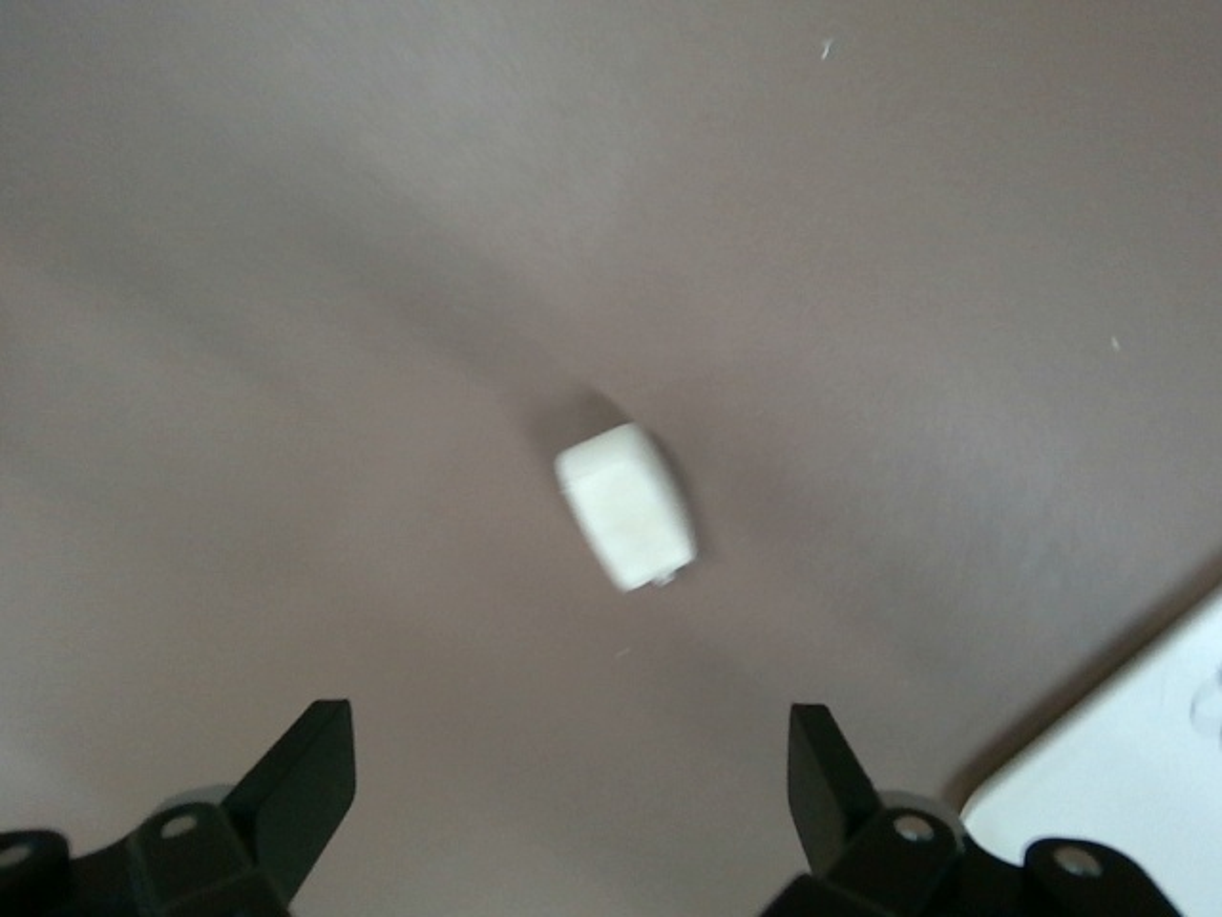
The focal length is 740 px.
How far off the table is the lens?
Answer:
310 mm
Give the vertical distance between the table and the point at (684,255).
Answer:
0 mm
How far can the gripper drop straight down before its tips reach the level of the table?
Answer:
167 mm
